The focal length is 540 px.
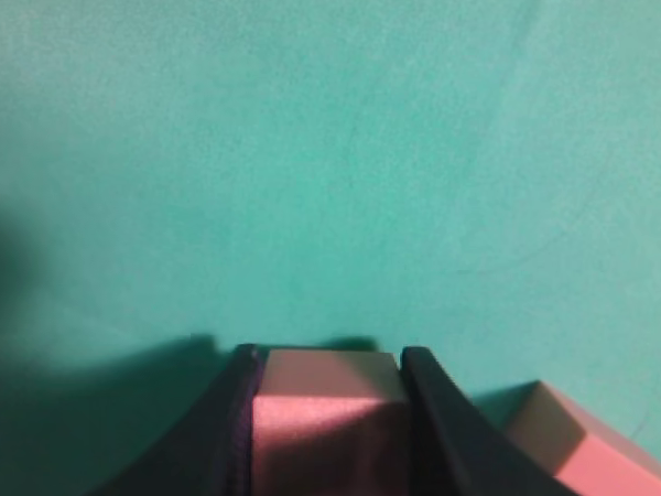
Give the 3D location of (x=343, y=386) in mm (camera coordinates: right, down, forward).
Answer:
(2, 26, 104)

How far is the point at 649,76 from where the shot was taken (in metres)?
0.123

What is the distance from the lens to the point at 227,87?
13.6 centimetres

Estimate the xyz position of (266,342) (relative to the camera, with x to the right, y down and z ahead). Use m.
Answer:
(-0.017, 0.024, 0.140)

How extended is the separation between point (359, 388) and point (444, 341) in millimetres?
40

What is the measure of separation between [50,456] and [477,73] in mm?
150

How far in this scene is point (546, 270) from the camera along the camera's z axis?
131 millimetres

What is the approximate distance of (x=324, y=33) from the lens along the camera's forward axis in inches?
5.14

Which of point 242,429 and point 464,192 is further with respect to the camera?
point 464,192

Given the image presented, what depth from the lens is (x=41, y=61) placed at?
0.141 m

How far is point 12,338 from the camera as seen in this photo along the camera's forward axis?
148 mm

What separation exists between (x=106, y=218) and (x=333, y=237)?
60mm

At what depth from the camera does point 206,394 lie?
95 millimetres

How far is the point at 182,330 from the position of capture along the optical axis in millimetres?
142

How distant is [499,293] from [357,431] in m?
0.054

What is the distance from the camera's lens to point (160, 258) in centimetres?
14.1

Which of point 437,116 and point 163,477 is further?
point 437,116

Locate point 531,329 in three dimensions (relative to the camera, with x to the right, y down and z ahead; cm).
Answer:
(4.9, 2.0, 13.3)

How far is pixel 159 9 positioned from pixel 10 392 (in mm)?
110

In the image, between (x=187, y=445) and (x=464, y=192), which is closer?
(x=187, y=445)
